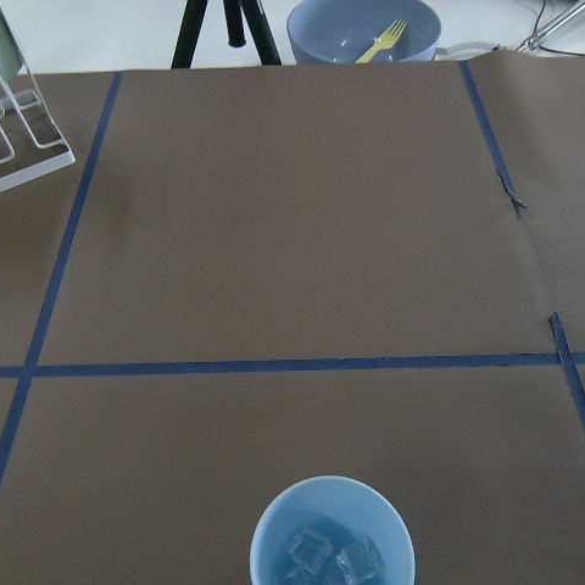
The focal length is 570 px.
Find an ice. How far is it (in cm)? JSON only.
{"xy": [358, 560], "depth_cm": 31.3}
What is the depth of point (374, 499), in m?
0.284
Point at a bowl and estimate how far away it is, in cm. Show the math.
Position in the image: (332, 31)
Opposite edges: (288, 32), (440, 32)
Size in pixels = 440 - 288 = 152 px
Real size: about 19.2 cm
Depth = focal length * real size / size in pixels = 570 * 19.2 / 152 = 72.0 cm
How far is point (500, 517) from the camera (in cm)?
35.5
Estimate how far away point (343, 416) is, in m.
0.397
